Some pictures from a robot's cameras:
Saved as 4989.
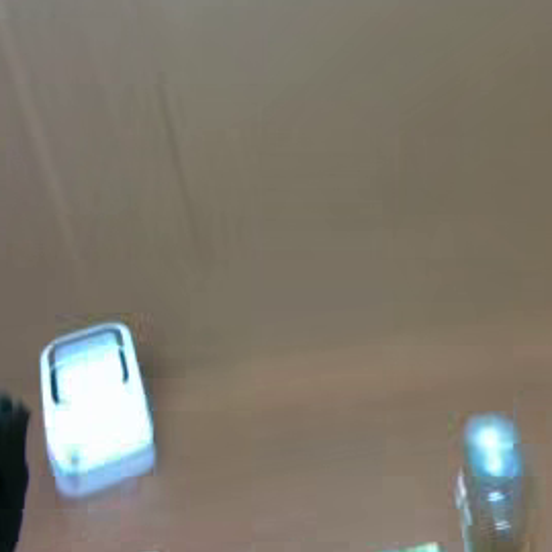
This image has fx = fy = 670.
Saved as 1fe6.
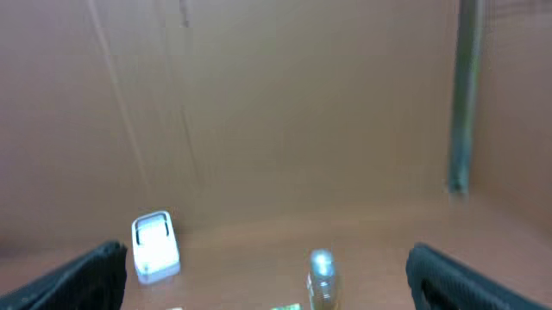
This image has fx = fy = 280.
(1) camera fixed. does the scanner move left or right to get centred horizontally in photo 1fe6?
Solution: Right
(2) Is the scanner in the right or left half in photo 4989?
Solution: Left
